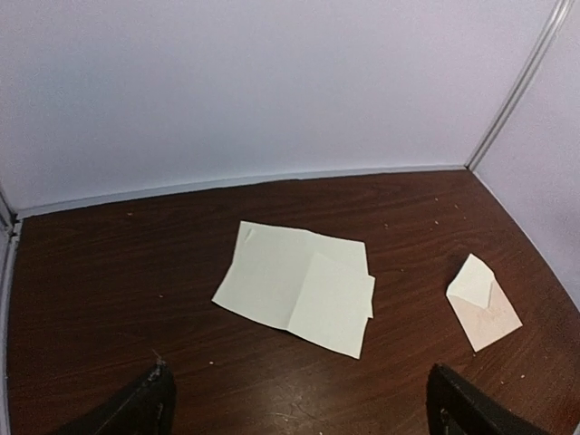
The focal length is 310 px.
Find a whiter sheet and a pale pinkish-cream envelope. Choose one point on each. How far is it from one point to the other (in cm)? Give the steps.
Whiter sheet: pixel (329, 316), depth ≈ 40.3 cm
Pale pinkish-cream envelope: pixel (488, 317), depth ≈ 46.0 cm
Difference in the image plane ≈ 30.1 cm
Depth difference = 46.0 − 40.3 = 5.7 cm
Distance = √(difference in the image plane² + depth difference²) = √(30.1² + 5.7²) = 30.6 cm
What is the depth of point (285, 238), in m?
0.477
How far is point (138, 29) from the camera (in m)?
0.299
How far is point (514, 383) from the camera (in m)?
0.380
